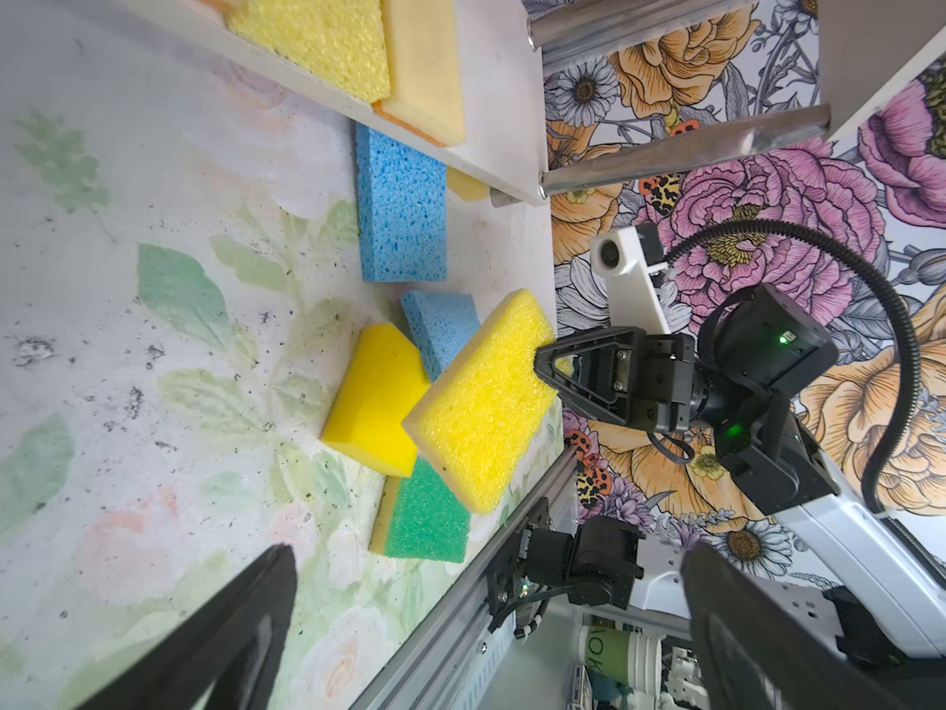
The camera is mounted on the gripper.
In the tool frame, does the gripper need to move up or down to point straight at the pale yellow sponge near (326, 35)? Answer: up
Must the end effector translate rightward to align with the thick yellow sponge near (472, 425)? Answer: no
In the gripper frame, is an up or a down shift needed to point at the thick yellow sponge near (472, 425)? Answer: down
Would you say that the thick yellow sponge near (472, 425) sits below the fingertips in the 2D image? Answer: no
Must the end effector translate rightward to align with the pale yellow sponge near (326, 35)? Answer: no
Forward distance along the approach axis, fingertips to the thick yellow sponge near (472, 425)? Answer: about 12.0 cm
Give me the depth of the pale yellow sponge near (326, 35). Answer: about 17.1 cm
